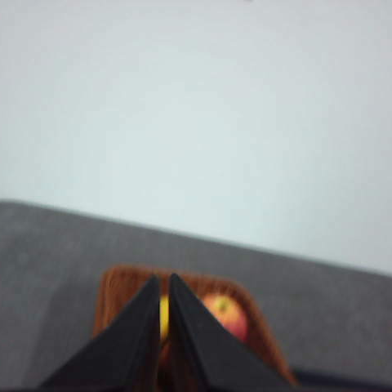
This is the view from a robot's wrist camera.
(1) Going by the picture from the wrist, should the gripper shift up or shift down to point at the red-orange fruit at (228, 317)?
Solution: down
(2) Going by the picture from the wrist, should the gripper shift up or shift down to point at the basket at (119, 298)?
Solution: down
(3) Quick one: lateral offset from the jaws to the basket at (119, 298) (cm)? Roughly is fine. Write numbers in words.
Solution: left by six centimetres
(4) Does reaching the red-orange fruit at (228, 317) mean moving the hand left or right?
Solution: right
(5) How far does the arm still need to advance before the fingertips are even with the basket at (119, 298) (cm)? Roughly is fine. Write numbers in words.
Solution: twenty-seven centimetres
